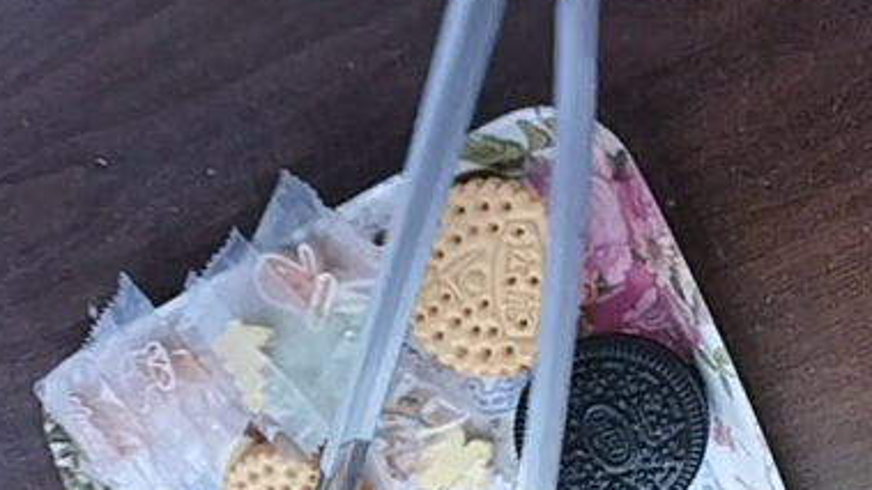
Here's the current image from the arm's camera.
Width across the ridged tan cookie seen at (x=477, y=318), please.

1.1 in

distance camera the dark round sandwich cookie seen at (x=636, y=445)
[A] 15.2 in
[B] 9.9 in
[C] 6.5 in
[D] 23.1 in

C

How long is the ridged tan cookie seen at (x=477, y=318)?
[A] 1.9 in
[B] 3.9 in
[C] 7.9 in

A

